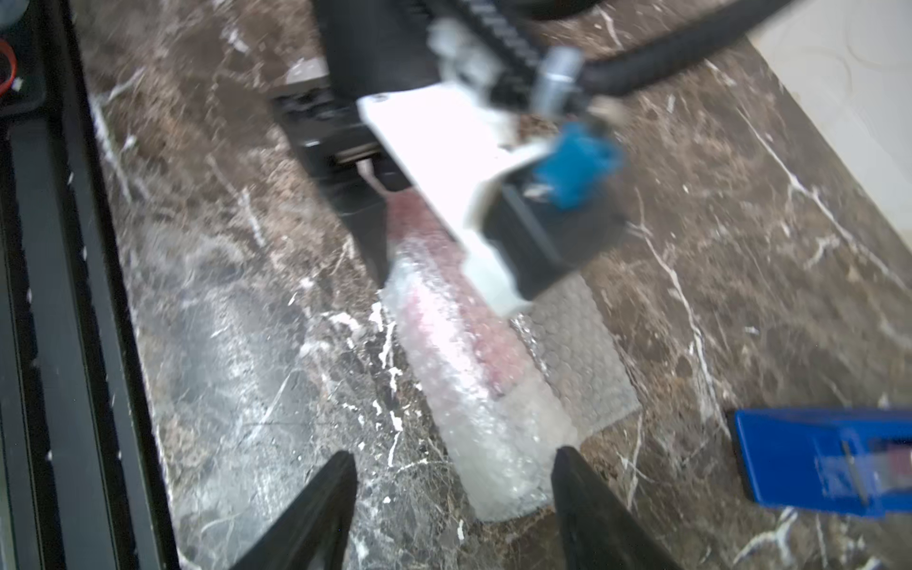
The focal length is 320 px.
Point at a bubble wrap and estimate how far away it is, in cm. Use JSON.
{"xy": [501, 420], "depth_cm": 17.0}
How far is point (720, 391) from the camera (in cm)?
26.0
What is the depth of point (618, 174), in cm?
30.8
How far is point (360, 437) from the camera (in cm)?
20.4
